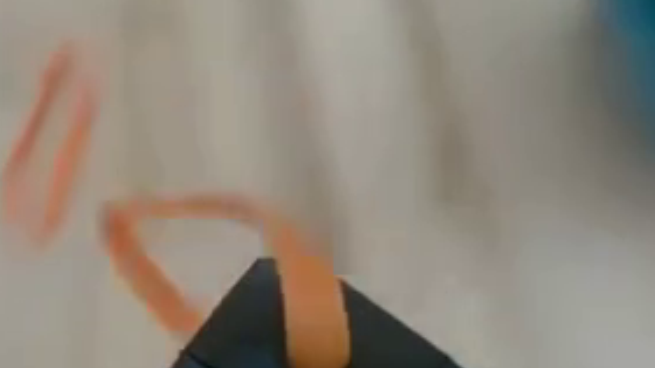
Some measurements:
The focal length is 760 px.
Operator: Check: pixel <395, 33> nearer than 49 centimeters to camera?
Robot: Yes
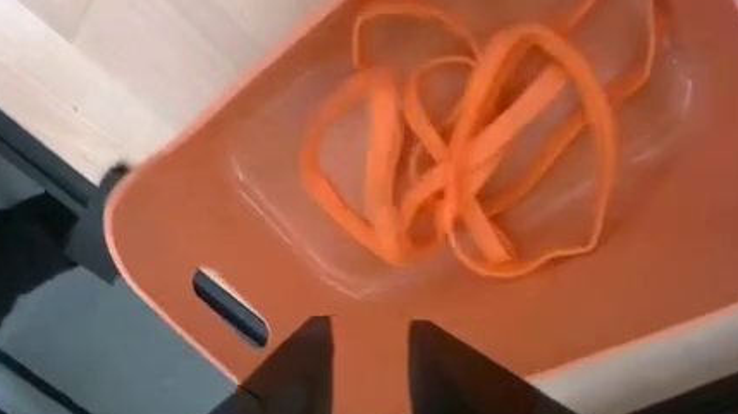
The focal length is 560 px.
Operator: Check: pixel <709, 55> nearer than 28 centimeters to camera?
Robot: Yes
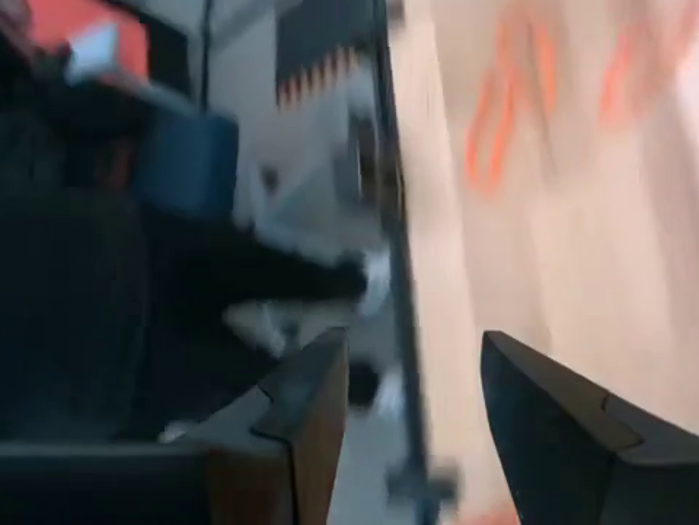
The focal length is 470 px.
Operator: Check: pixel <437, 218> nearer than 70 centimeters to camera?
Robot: Yes
